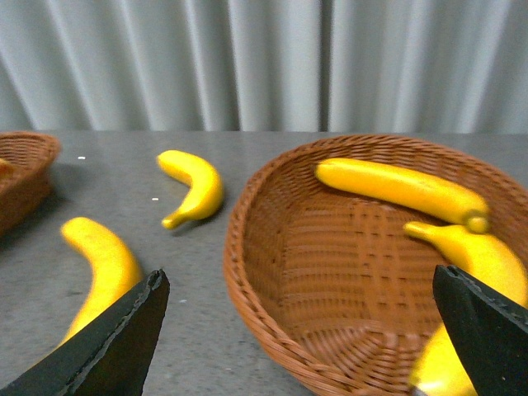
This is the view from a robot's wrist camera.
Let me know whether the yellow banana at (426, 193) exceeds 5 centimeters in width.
No
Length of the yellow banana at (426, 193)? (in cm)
Approximately 17.2 centimeters
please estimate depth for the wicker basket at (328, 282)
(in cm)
Approximately 28.1 centimeters
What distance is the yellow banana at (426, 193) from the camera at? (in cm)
Approximately 32.5 centimeters
